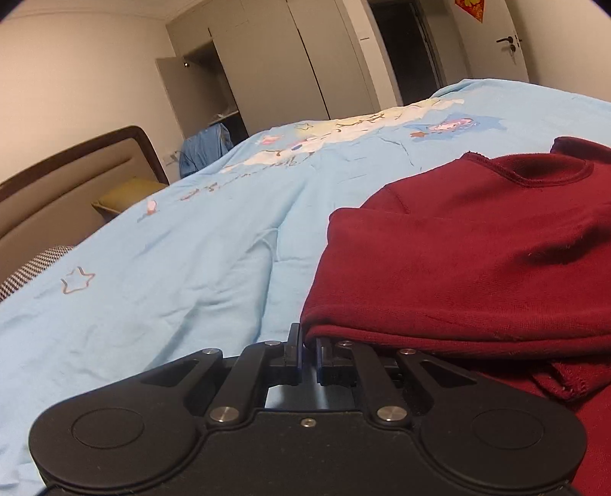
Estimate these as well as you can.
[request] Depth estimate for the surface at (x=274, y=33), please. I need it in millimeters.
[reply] I'd say 1972 millimeters.
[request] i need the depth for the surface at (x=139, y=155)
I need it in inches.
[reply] Approximately 62.4 inches.
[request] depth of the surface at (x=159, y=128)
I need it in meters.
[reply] About 2.039 meters from the camera.
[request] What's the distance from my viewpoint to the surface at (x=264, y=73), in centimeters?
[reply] Roughly 221.4 centimeters from the viewpoint.
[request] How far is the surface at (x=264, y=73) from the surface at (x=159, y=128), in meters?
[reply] roughly 1.076 meters
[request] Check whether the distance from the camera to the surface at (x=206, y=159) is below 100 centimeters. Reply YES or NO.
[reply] NO
